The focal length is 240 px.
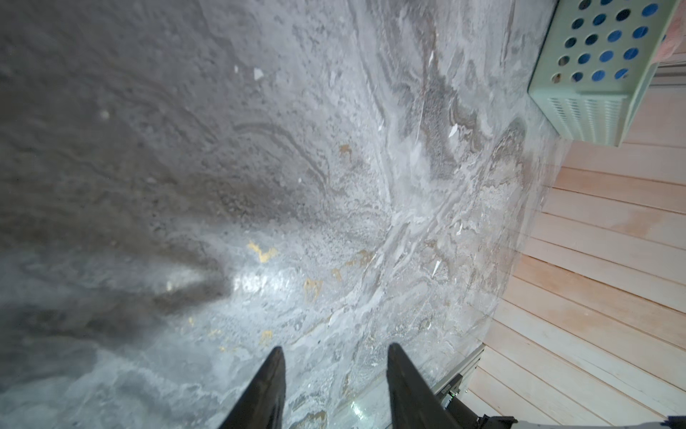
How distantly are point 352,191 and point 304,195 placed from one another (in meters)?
0.032

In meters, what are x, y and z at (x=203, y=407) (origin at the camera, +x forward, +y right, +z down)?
(0.115, -0.064, 0.083)

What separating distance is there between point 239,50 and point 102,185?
0.185ft

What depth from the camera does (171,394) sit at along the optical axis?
0.335ft

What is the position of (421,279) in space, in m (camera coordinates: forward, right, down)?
(0.240, 0.085, 0.054)

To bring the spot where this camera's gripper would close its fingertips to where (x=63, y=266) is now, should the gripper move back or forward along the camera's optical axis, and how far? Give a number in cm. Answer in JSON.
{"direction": "back", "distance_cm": 2.6}

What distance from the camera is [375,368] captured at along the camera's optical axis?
23.4 centimetres

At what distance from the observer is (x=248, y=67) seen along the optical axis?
0.082m

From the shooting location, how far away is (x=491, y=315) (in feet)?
2.030

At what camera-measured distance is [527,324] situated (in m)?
0.672

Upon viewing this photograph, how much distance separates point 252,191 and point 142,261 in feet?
0.139

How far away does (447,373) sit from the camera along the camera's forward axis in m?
0.474

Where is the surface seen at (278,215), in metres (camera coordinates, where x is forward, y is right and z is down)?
(0.109, -0.026, -0.002)

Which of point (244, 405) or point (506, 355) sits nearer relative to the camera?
point (244, 405)

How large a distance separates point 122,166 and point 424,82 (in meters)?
0.153

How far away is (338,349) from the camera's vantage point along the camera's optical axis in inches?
7.02

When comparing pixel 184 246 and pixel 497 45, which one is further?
pixel 497 45

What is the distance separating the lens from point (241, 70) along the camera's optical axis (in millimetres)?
82

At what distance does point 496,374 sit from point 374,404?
2.180 ft

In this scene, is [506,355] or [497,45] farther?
[506,355]

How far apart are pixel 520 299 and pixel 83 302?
34.74 inches

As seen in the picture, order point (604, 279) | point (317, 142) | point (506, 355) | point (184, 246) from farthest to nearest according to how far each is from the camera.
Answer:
point (506, 355), point (604, 279), point (317, 142), point (184, 246)

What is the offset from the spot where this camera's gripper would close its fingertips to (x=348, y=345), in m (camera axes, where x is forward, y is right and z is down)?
(0.093, 0.010, 0.039)

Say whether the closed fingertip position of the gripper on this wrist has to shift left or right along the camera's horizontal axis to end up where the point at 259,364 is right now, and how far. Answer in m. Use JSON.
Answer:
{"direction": "left", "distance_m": 0.041}

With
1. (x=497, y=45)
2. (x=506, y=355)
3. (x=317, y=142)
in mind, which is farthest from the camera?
(x=506, y=355)

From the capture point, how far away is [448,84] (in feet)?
0.539

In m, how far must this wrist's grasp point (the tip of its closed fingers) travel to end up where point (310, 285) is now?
0.048
